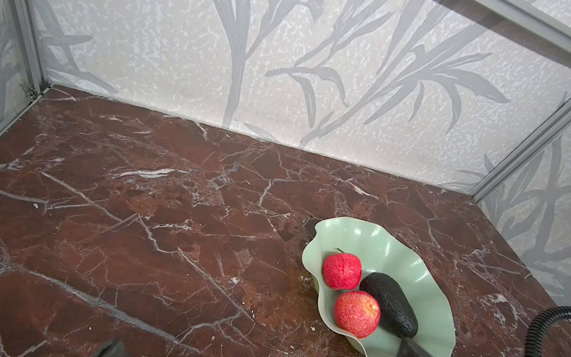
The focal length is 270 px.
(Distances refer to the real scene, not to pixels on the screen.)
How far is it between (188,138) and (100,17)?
0.252 meters

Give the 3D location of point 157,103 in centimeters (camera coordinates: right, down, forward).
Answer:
(-29.4, -15.8, 60.5)

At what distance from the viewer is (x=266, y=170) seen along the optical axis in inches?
22.71

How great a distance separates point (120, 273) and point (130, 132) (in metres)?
0.279

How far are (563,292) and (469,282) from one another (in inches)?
13.00

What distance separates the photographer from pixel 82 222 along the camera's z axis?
0.338m

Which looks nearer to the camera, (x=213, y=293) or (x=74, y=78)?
(x=213, y=293)

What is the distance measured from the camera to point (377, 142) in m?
0.765

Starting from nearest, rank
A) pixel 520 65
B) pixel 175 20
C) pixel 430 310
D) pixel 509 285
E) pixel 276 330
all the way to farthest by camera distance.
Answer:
pixel 276 330
pixel 430 310
pixel 175 20
pixel 509 285
pixel 520 65

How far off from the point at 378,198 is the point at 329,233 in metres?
0.280

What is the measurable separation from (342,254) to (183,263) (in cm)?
23.5

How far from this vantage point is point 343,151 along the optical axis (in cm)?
76.5

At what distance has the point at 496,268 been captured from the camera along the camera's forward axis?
2.128 ft

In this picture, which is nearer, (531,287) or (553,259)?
(531,287)

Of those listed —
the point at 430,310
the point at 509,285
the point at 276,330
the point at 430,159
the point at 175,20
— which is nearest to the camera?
the point at 276,330

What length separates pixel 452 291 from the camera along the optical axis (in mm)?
535

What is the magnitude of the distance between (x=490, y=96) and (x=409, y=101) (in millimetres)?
203

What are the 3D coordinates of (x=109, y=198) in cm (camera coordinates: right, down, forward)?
(-26.3, 2.8, 37.9)

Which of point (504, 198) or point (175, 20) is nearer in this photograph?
point (175, 20)

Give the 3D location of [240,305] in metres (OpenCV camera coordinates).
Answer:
(-0.061, 0.158, 0.344)

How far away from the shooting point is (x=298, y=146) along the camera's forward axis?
0.731 m

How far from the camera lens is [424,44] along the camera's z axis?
0.633 m

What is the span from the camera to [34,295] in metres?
0.259
